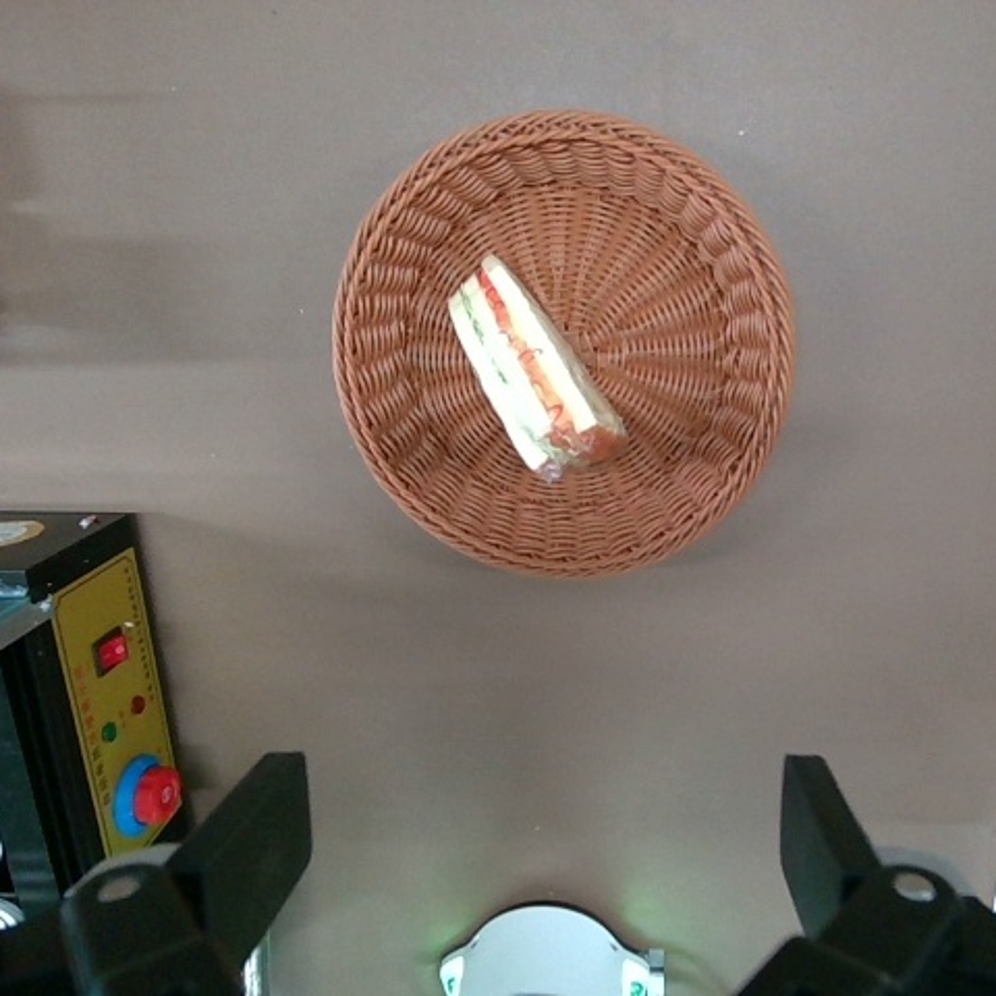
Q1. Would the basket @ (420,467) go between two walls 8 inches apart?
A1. no

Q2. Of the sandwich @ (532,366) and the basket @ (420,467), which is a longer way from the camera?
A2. basket

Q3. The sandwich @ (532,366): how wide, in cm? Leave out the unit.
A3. 5.7

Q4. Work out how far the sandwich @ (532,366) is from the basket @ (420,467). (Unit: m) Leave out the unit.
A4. 0.132

